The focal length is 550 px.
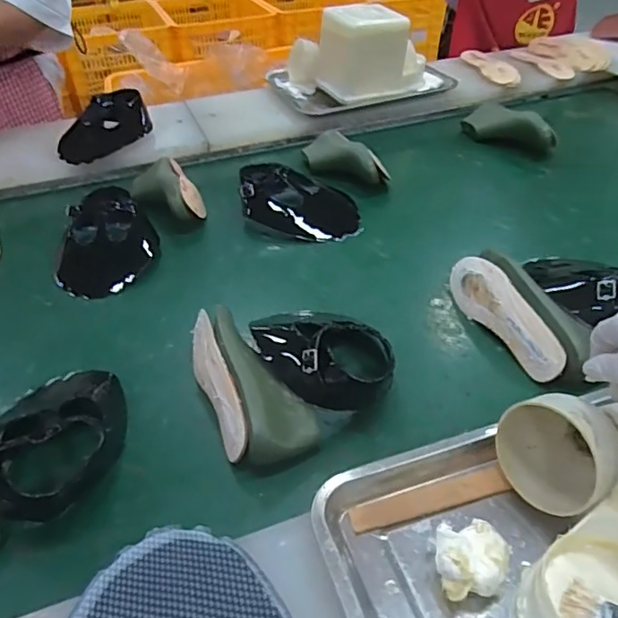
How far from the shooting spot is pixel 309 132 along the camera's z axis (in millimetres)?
1195

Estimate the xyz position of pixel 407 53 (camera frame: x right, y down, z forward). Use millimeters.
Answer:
(214, -558, 1203)

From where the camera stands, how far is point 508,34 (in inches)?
59.55

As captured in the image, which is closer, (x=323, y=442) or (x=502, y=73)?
(x=323, y=442)

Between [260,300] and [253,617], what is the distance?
46.0 cm

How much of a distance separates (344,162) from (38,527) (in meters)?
0.75

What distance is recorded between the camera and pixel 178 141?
44.60 inches

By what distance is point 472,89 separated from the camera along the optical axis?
128.7 centimetres

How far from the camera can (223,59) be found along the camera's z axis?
135.8 cm

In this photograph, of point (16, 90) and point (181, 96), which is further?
point (181, 96)

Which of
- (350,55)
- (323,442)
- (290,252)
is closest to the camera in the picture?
(323,442)

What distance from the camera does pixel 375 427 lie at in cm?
60.1

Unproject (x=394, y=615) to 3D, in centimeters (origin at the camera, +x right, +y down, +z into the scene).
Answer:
(6.2, 22.4, 40.3)

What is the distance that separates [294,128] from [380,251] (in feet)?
1.48

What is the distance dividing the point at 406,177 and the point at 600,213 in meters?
0.34

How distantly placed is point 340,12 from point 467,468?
0.97 meters

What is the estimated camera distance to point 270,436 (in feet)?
1.80

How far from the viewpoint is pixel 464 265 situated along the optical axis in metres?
0.76

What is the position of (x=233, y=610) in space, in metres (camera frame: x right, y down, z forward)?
(-0.057, 0.227, 0.415)

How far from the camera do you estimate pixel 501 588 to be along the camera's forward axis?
1.315 feet

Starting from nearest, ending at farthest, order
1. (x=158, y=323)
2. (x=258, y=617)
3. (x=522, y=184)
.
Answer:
(x=258, y=617), (x=158, y=323), (x=522, y=184)

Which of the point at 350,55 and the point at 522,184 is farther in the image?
the point at 350,55

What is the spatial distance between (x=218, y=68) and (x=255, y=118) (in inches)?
10.36
